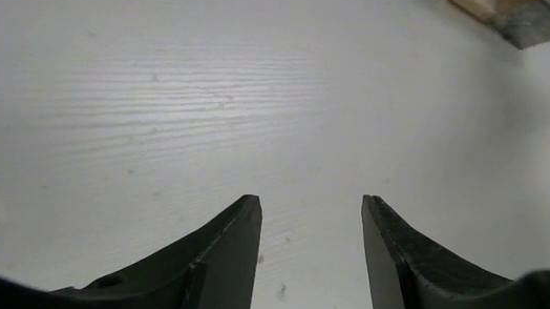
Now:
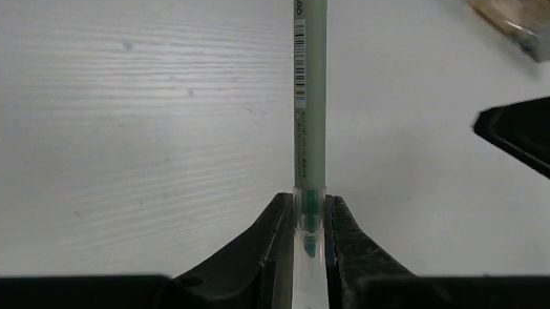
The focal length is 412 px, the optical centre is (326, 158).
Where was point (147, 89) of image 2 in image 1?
[111, 76]
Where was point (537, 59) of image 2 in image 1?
[519, 45]
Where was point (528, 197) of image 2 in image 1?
[521, 182]
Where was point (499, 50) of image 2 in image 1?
[477, 39]
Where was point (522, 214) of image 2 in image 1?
[515, 200]
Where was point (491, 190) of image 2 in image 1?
[479, 175]
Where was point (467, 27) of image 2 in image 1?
[441, 17]
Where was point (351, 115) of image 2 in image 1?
[320, 100]
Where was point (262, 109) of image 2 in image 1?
[227, 94]
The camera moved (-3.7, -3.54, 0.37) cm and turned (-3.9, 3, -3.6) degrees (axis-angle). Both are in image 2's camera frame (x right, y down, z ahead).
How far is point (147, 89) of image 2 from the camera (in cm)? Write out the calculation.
Match in image 1: (111, 76)
Lens distortion: small
Without the rotation = (111, 76) rotated by (3.9, -3, 3.6) degrees = (85, 29)
Shift in x = 85 - 147 = -62 px
Pixels from centre = 85 - 326 = -241 px
Depth = (focal length × move right - pixels from centre × move ahead) / shift = (412 × (-3.7) - (-241) × 0.37) / (-62) = (-1524.4 - (-89.17)) / (-62) = -1435.23 / (-62) = 23.1 cm
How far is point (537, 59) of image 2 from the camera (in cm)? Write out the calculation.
Match in image 1: (519, 45)
Lens distortion: small
Without the rotation = (519, 45) rotated by (3.9, -3, 3.6) degrees = (504, 29)
Shift in x = 504 - 537 = -33 px
Pixels from centre = 504 - 326 = 178 px
Depth = (focal length × move right - pixels from centre × move ahead) / shift = (412 × (-3.7) - 178 × 0.37) / (-33) = (-1524.4 - 65.86) / (-33) = -1590.26 / (-33) = 48.2 cm
